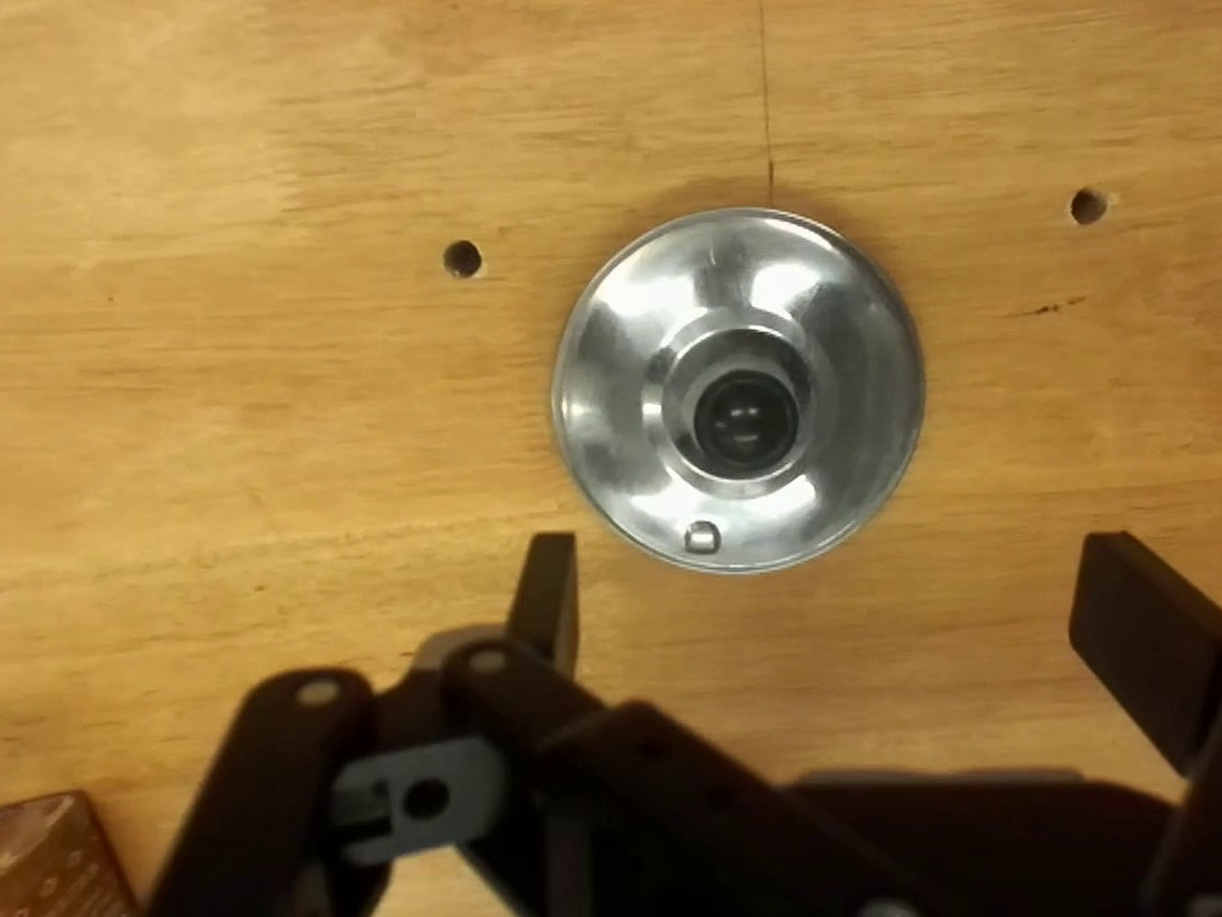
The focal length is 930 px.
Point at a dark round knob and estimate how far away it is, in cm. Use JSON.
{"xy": [745, 424], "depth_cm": 22.3}
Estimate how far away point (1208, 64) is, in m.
0.228
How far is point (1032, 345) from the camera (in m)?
0.246
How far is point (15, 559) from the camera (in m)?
0.260
